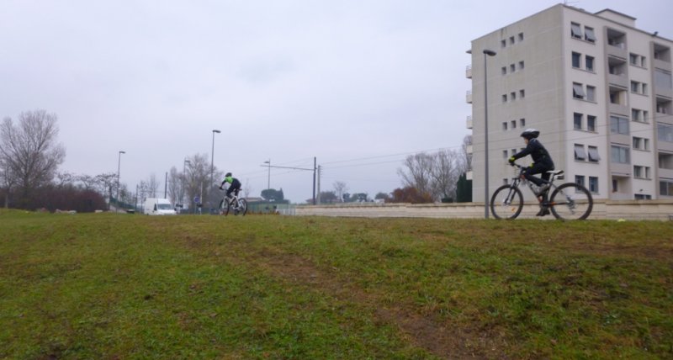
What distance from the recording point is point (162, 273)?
7.93m

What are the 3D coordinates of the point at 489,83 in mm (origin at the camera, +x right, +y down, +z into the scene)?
(15786, -9959, 53031)

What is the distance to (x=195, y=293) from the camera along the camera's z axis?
687 cm

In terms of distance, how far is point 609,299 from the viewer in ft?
18.1

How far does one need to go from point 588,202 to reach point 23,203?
6289 cm

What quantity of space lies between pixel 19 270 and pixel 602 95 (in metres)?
50.6

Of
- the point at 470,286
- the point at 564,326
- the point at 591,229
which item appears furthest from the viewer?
the point at 591,229

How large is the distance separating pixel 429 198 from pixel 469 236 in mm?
65783

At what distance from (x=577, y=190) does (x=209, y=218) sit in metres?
10.6

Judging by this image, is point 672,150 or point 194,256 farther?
point 672,150

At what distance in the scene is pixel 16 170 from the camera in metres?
59.8

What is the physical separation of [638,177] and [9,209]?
53.5 metres

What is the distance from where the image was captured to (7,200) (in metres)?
58.7

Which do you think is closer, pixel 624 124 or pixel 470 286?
pixel 470 286

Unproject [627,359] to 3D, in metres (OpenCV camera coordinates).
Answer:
(2.54, 1.56, 4.47)

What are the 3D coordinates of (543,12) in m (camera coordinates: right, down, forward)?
(19.25, -15.58, 47.62)

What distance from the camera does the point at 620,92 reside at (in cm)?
4997

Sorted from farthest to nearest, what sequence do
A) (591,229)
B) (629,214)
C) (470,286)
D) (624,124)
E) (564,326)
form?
1. (624,124)
2. (629,214)
3. (591,229)
4. (470,286)
5. (564,326)

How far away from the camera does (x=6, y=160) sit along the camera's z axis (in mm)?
59406

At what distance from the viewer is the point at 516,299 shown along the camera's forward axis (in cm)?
565

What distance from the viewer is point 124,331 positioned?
602 centimetres

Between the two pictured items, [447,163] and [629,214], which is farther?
[447,163]

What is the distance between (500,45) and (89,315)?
52.2m
